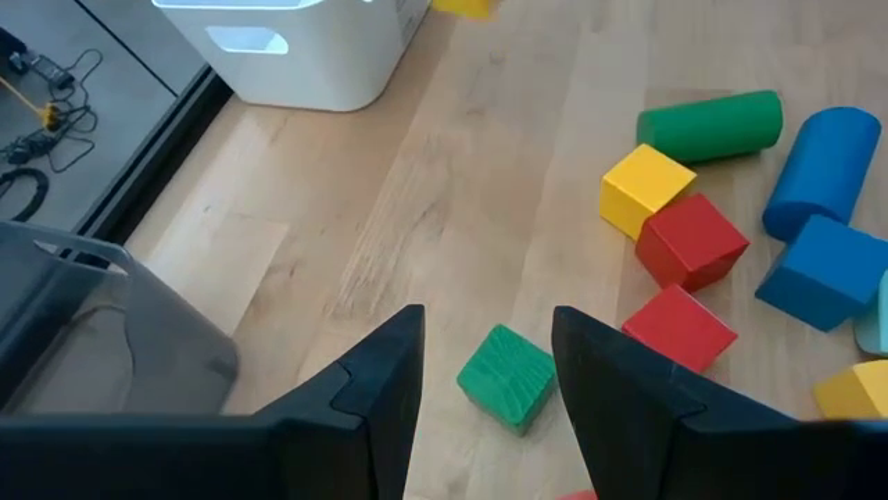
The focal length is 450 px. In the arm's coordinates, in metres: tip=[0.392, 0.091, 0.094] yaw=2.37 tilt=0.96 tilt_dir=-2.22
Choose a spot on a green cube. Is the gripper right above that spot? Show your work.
Green cube: at (507, 375)
Going straight down, the gripper lands at: (507, 410)
Gap right in the image ~ 0.002 m
Gap up in the image ~ 0.013 m
Image right, in the arm's axes = (cos(yaw), sin(yaw)) = (cos(2.37), sin(2.37)) = (-0.717, 0.697)
Image up, in the arm's axes = (-sin(yaw), cos(yaw)) = (-0.697, -0.717)
Move = gap right * image right + gap up * image up = 0.002 * (-0.717, 0.697) + 0.013 * (-0.697, -0.717) = (-0.010, -0.008) m
Target = tip + move = (0.392, 0.091) + (-0.010, -0.008) = (0.382, 0.083) m
Distance to move = sqrt((-0.010)**2 + (-0.008)**2) = 0.013 m
Lined up (within 0.02 m)? 0.013 < 0.02, so yes
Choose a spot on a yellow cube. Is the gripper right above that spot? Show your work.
Yellow cube: at (645, 188)
Going straight down, the gripper lands at: (507, 410)
Gap right in the image ~ 0.070 m
Gap up in the image ~ 0.093 m
Image right, in the arm's axes = (cos(yaw), sin(yaw)) = (cos(2.37), sin(2.37)) = (-0.717, 0.697)
Image up, in the arm's axes = (-sin(yaw), cos(yaw)) = (-0.697, -0.717)
Move = gap right * image right + gap up * image up = 0.070 * (-0.717, 0.697) + 0.093 * (-0.697, -0.717) = (-0.115, -0.018) m
Target = tip + move = (0.392, 0.091) + (-0.115, -0.018) = (0.277, 0.073) m
Distance to move = sqrt((-0.115)**2 + (-0.018)**2) = 0.116 m
Lined up (within 0.02 m)? 0.116 >= 0.02, so no
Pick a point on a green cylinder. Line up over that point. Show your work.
Green cylinder: at (708, 125)
Going straight down, the gripper lands at: (507, 410)
Gap right in the image ~ 0.109 m
Gap up in the image ~ 0.129 m
Image right, in the arm's axes = (cos(yaw), sin(yaw)) = (cos(2.37), sin(2.37)) = (-0.717, 0.697)
Image up, in the arm's axes = (-sin(yaw), cos(yaw)) = (-0.697, -0.717)
Move = gap right * image right + gap up * image up = 0.109 * (-0.717, 0.697) + 0.129 * (-0.697, -0.717) = (-0.168, -0.017) m
Target = tip + move = (0.392, 0.091) + (-0.168, -0.017) = (0.224, 0.074) m
Distance to move = sqrt((-0.168)**2 + (-0.017)**2) = 0.169 m
Lined up before the move (within 0.02 m)? 0.169 >= 0.02, so no
